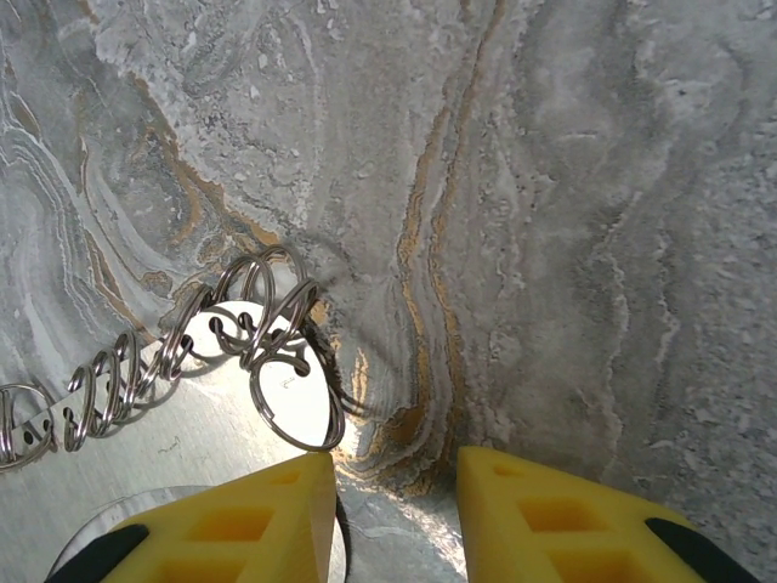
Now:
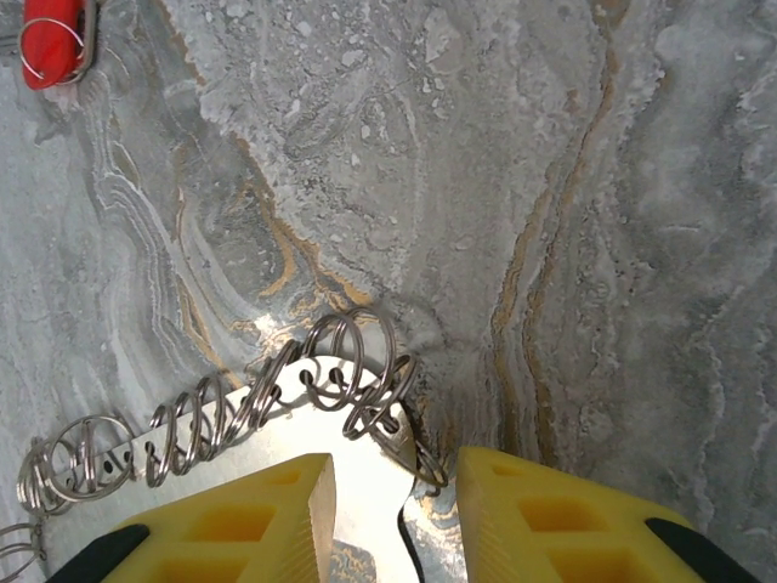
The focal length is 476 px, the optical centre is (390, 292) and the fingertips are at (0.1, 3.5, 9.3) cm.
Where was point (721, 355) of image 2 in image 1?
[623, 265]
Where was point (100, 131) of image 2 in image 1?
out of view
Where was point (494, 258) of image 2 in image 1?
[396, 183]
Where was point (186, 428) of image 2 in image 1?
[102, 389]
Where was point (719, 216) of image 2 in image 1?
[615, 120]
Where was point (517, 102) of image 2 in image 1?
[411, 16]
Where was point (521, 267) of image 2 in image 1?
[423, 191]
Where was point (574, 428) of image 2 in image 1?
[484, 355]
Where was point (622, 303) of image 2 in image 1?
[524, 219]
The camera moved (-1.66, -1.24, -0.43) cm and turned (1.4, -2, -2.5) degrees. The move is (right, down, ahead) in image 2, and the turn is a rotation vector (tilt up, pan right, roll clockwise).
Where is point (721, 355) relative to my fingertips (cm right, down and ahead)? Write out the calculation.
In image 1: (623, 265)
Lens distortion: small
Without the rotation = (623, 265) rotated by (-1.4, 2, 2.5) degrees = (644, 287)
Shift in x = 644 - 721 = -77 px
Pixels from centre = 644 - 390 = 254 px
Depth = (focal length · move right - pixels from centre · move ahead) / shift = (476 · (-1.66) - 254 · (-0.43)) / (-77) = (-790.16 - (-109.22)) / (-77) = -680.94 / (-77) = 8.8 cm
Right of the camera = (x - centre x) · depth / focal length = (721 - 390) · 8.8 / 476 = 6.1 cm
Down from the camera = (y - centre y) · depth / focal length = (355 - 292) · 8.8 / 476 = 1.2 cm
From the fingertips = (right, down, depth) - fingertips = (6.1, 1.2, 8.8) - (0.1, 3.5, 9.3) = (6.0, -2.3, -0.5) cm
Would the fingertips close on that exact spot? no
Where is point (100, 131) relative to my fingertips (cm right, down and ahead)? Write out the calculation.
In image 1: out of view, so can't triangulate
Depth by eye ≈ 14.5 cm
Right of the camera ≈ -9.0 cm
Down from the camera ≈ -5.0 cm
From the fingertips = (right, down, depth) - fingertips = (-9.0, -5.0, 14.5) - (0.1, 3.5, 9.3) = (-9.1, -8.5, 5.2) cm
Would the fingertips close on that exact spot? no
